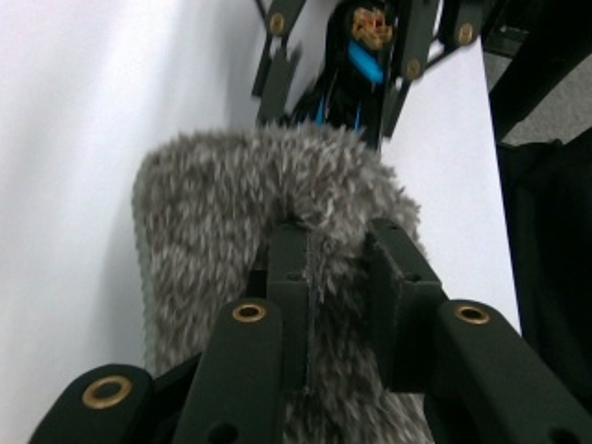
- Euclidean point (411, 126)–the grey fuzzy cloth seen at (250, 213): 151 millimetres
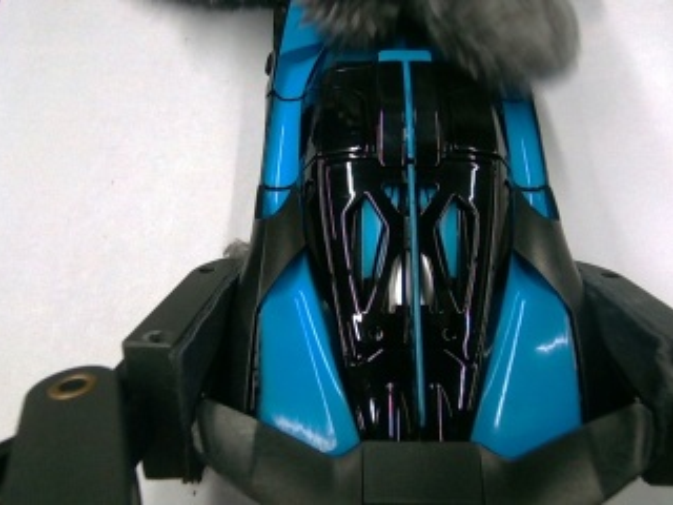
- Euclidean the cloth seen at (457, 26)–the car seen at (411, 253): 42 millimetres
